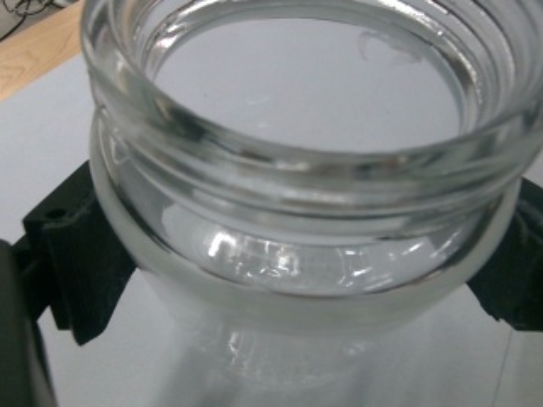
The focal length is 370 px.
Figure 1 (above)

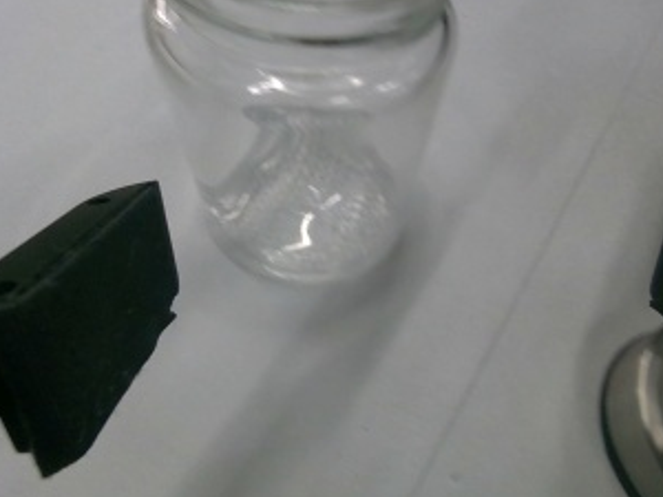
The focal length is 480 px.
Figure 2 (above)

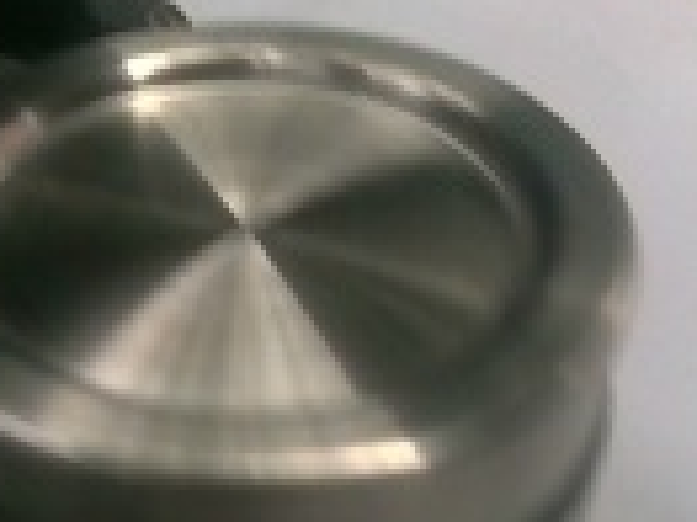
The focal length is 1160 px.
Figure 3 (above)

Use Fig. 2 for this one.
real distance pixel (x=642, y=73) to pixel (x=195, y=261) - 240 millimeters
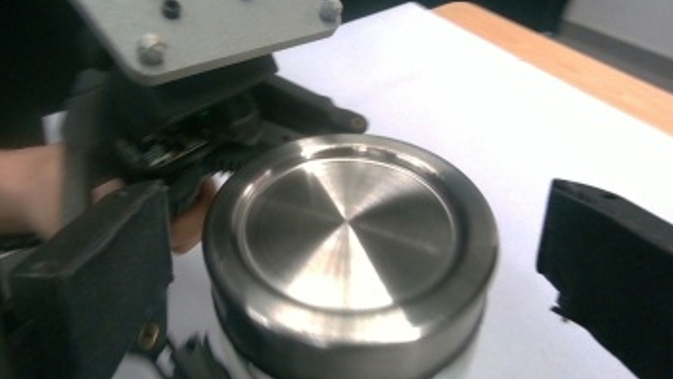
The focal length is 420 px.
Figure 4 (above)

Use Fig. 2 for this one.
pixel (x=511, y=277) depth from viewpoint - 171 millimeters
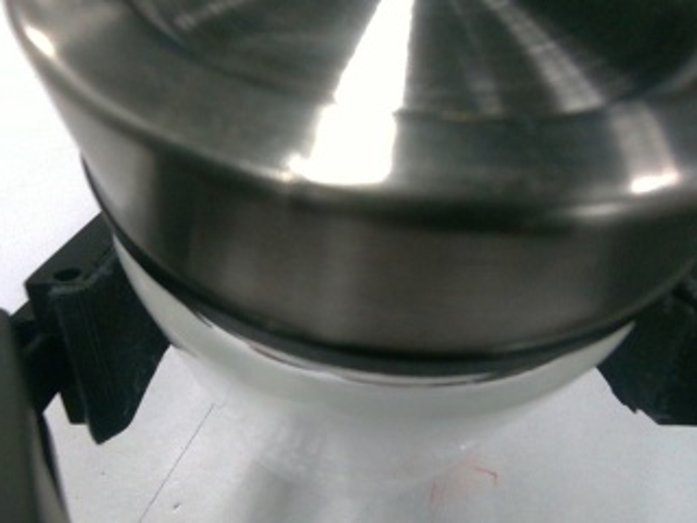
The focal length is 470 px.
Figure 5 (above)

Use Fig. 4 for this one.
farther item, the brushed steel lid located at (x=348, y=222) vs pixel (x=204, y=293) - pixel (x=204, y=293)
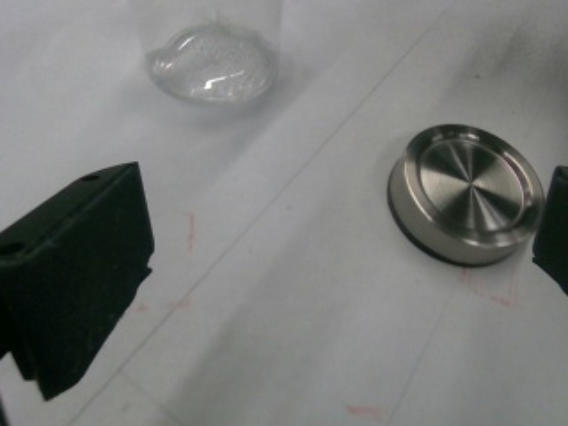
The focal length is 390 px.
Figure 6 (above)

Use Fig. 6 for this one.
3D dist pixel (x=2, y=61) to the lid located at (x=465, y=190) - 249 millimeters
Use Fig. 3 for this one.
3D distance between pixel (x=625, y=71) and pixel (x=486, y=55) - 48 millimeters
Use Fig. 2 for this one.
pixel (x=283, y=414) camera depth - 146 millimeters
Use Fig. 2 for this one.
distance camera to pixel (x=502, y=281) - 170 millimeters
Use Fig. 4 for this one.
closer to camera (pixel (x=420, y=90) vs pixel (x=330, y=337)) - pixel (x=330, y=337)
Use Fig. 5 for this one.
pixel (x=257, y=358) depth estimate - 67 millimeters
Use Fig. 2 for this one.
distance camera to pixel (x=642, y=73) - 235 millimeters
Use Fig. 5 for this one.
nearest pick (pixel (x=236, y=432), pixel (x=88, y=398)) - pixel (x=88, y=398)
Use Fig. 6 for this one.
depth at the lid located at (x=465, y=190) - 174 millimeters
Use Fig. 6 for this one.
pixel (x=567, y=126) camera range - 228 millimeters
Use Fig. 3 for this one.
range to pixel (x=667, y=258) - 357 millimeters
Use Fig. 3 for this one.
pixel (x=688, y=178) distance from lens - 386 millimeters
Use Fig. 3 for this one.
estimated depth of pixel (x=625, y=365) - 324 millimeters
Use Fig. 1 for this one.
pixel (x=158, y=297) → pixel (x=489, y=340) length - 135 millimeters
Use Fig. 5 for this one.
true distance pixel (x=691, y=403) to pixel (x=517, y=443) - 118 millimeters
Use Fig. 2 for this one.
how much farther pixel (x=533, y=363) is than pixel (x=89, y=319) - 85 millimeters
